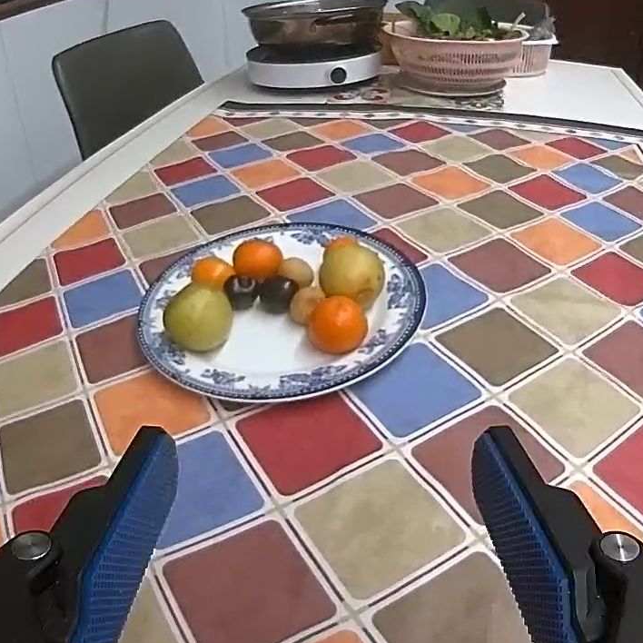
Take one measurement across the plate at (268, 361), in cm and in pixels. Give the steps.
True size ≈ 21.5 cm
Edges: (136, 324), (425, 302)
Size in pixels = √((425 − 136)² + (324 − 302)²) = 290 px
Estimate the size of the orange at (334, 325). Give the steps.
True size ≈ 4.0 cm
Edges: (307, 325), (367, 325)
Size in pixels = 367 − 307 = 60 px
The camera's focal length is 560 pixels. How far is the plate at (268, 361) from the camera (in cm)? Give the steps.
Depth = focal length × true size ÷ size in pixels = 560 × 21.5 ÷ 290 = 41.5 cm
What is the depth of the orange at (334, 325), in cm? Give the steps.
Depth = focal length × true size ÷ size in pixels = 560 × 4.0 ÷ 60 = 37.3 cm
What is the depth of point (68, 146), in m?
1.335
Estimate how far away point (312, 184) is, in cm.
61.4
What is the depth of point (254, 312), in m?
0.426
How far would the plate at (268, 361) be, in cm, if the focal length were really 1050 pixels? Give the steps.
Depth = focal length × true size ÷ size in pixels = 1050 × 21.5 ÷ 290 = 77.8 cm
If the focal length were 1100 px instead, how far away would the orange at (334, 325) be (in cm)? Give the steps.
Depth = focal length × true size ÷ size in pixels = 1100 × 4.0 ÷ 60 = 73.3 cm
